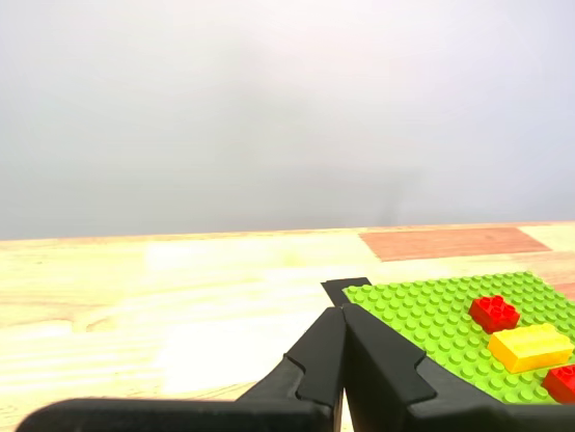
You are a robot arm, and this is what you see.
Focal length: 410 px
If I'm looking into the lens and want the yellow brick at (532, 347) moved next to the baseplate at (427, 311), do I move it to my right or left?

right

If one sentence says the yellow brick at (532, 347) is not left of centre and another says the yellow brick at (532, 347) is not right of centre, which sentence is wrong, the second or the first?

the second

